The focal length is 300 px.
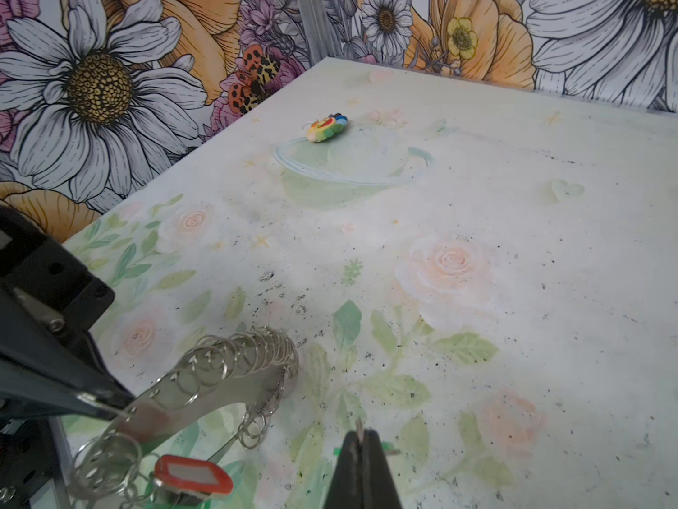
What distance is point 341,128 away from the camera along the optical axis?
1.663 feet

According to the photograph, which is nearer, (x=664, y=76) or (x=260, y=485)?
(x=260, y=485)

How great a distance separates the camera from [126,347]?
0.37 meters

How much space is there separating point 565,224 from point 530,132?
163 mm

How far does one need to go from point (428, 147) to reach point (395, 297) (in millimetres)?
242

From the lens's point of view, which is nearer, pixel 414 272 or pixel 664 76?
pixel 414 272

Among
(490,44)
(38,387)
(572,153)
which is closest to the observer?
(38,387)

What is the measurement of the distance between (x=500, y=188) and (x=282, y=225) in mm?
284

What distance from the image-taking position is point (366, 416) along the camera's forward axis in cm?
24.9

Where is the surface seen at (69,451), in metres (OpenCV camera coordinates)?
(-0.263, 0.181, 0.305)

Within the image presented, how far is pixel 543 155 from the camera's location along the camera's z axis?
376 millimetres

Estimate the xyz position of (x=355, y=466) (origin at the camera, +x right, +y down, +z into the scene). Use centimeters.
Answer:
(0.4, 4.8, 7.0)

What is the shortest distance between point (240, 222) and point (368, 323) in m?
0.25

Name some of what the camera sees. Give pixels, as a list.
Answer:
- red-rimmed tag [193, 473]

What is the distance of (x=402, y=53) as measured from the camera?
2.106 ft

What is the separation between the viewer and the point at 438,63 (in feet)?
1.95

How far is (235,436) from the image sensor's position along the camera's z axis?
0.26m

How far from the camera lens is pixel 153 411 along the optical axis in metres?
0.13
